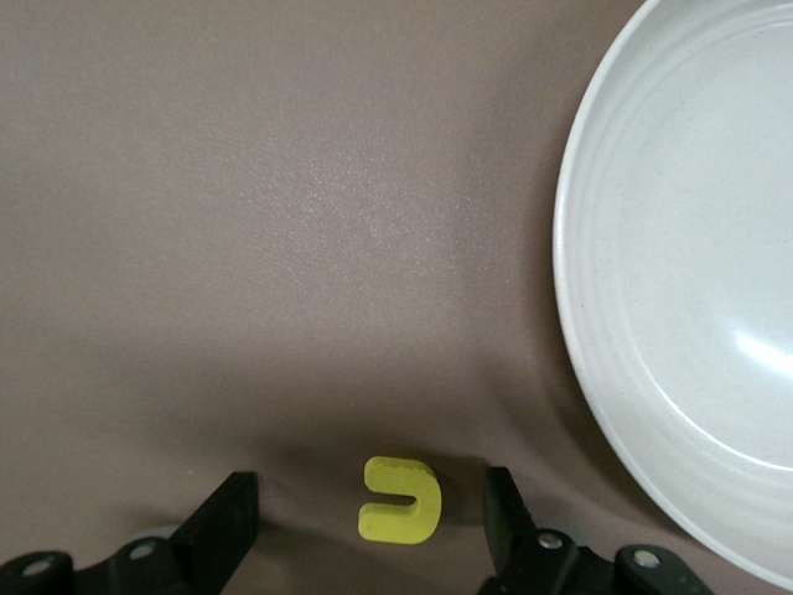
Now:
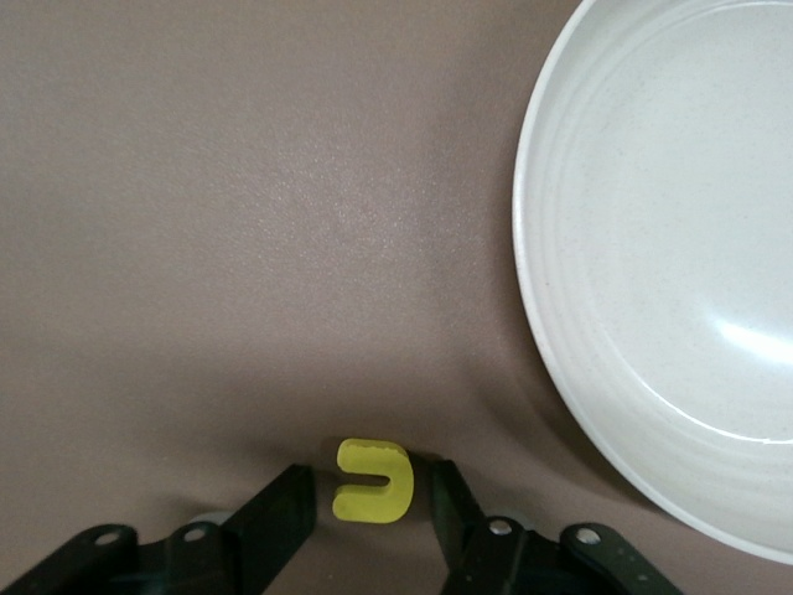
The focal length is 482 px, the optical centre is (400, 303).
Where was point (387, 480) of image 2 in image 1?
[413, 500]
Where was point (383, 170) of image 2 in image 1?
[417, 184]
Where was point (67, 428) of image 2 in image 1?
[90, 438]
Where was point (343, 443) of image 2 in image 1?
[370, 461]
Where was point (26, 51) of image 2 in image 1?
[58, 54]
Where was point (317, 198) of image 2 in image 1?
[349, 211]
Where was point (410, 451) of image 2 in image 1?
[435, 469]
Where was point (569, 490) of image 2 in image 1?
[596, 513]
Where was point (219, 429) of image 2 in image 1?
[244, 443]
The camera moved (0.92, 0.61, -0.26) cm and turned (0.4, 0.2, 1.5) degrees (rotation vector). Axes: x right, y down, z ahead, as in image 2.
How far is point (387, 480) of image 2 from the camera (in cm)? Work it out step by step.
In image 1: (413, 500)
Lens distortion: small
Without the rotation = (413, 500) rotated by (-0.4, -0.2, -1.5) degrees = (417, 504)
Disparity in x = 417 - 387 = 30 px
Pixels from centre = 417 - 400 = 17 px
Depth = (focal length * move right - pixels from centre * move ahead) / disparity = (482 * 0.92 - 17 * (-0.26)) / 30 = (443.44 - (-4.42)) / 30 = 447.86 / 30 = 14.9 cm
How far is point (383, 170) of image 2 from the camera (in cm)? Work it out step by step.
In image 1: (417, 184)
Lens distortion: small
Without the rotation = (417, 184) rotated by (-0.4, -0.2, -1.5) degrees = (412, 187)
Disparity in x = 412 - 383 = 29 px
Pixels from centre = 412 - 400 = 12 px
Depth = (focal length * move right - pixels from centre * move ahead) / disparity = (482 * 0.92 - 12 * (-0.26)) / 29 = (443.44 - (-3.12)) / 29 = 446.56 / 29 = 15.4 cm
